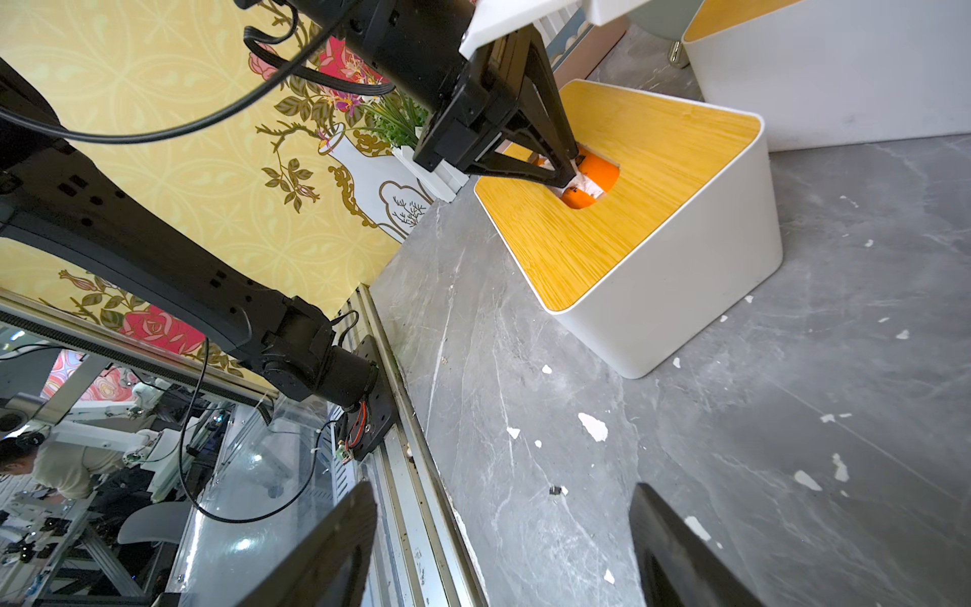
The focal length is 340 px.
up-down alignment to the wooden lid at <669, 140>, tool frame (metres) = up 0.08
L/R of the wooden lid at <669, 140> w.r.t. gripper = right
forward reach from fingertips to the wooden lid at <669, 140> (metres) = 0.14
